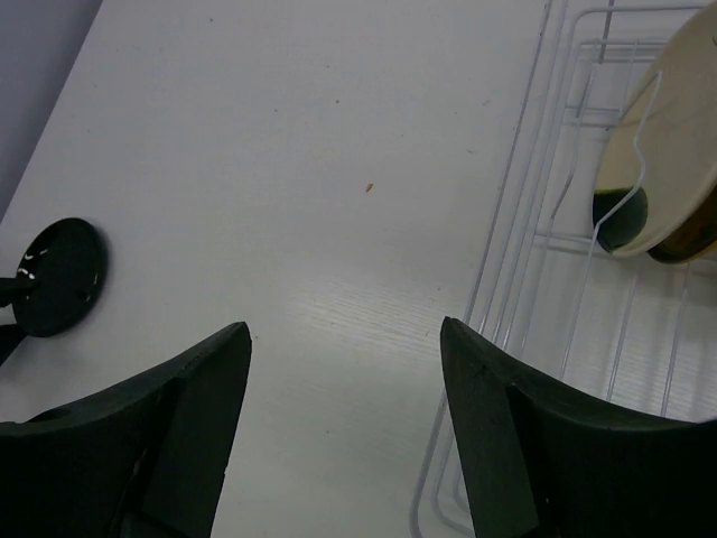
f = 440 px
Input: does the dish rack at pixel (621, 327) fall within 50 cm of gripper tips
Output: yes
